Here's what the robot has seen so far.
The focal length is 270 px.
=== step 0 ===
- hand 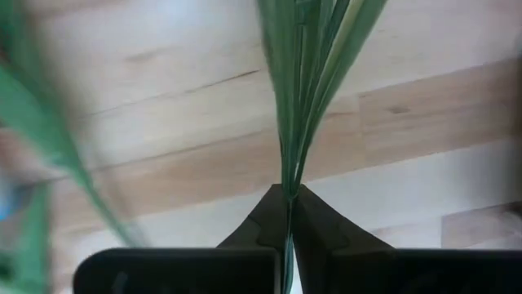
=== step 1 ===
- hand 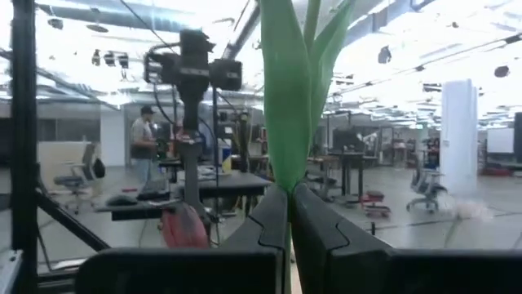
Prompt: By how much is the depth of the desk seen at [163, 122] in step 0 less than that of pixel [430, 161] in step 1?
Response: 4842mm

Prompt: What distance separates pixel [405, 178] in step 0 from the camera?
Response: 155mm

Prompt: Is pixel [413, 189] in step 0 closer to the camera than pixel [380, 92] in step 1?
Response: Yes

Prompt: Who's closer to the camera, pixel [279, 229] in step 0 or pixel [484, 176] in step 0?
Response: Pixel [279, 229] in step 0

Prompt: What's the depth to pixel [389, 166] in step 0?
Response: 152mm

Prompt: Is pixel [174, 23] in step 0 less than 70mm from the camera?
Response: No

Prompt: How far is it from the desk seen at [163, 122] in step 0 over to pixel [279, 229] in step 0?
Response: 103mm

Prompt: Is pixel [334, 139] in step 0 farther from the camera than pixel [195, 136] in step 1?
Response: No

